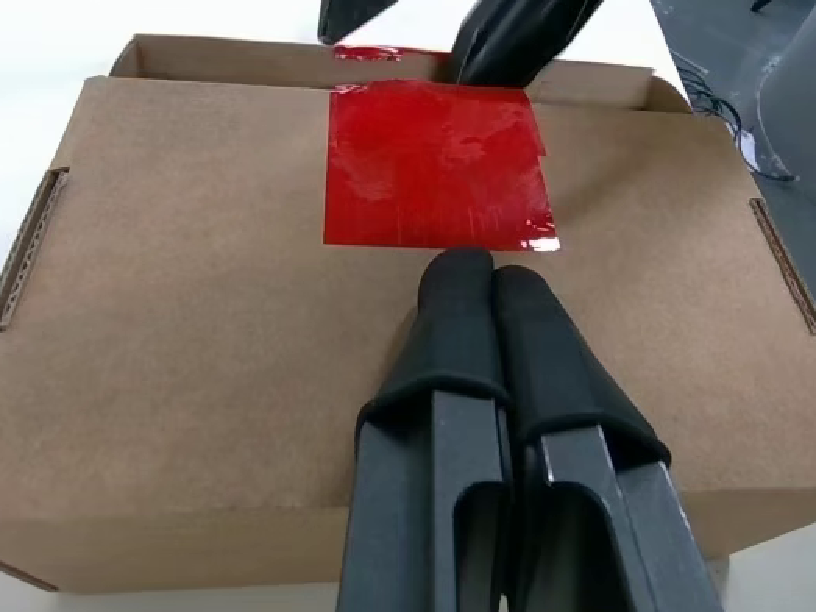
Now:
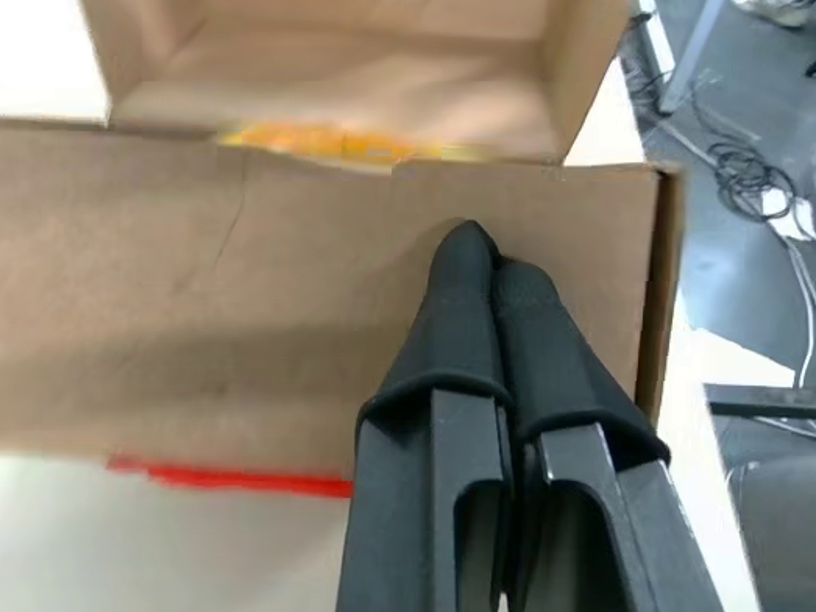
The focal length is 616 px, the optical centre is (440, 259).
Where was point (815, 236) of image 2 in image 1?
[757, 167]
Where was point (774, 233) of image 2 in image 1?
hidden
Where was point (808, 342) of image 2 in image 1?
hidden
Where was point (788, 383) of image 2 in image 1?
hidden
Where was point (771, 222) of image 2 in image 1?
hidden
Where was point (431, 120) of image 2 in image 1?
hidden
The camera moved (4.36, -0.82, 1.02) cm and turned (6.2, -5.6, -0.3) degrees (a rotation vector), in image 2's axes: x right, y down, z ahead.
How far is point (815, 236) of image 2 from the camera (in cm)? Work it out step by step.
In image 1: (757, 167)
Lens distortion: small
Corrected for the turn = (757, 167) rotated by (-6.2, 5.6, 0.3) degrees = (834, 233)
Disparity in x = 834 - 815 = 19 px
Pixels from centre = 834 - 440 = 394 px
Depth = (focal length × move right - pixels from centre × move ahead) / disparity = (616 × 4.36 - 394 × 1.02) / 19 = (2685.76 - 401.88) / 19 = 2283.88 / 19 = 120.2 cm
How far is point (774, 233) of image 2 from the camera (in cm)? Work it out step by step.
In image 1: hidden, so can't triangulate
Depth ≈ 123.2 cm
